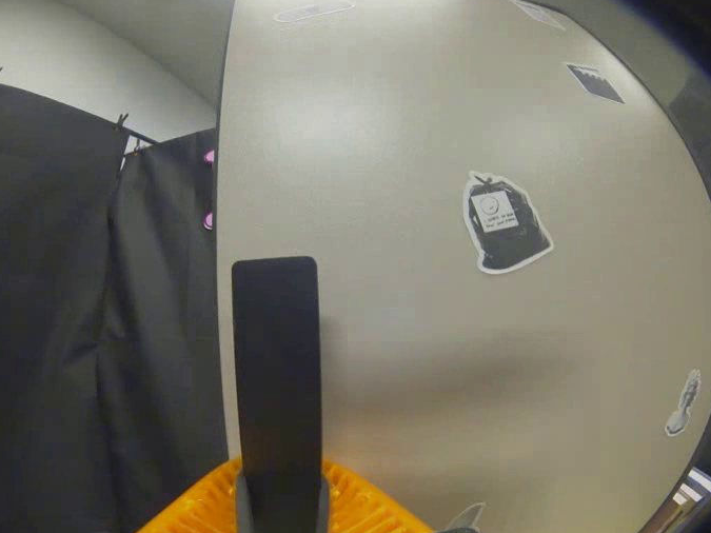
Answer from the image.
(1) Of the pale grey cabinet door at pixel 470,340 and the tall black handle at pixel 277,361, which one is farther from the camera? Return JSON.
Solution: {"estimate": "pale grey cabinet door"}
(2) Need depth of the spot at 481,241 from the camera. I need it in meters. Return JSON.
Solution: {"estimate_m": 0.151}
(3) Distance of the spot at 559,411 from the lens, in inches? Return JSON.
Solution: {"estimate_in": 5.3}
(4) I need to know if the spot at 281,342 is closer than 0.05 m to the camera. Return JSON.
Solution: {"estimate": false}
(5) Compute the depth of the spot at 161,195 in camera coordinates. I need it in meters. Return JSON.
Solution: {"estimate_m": 1.043}
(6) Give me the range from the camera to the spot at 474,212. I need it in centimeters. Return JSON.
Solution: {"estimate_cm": 15.4}
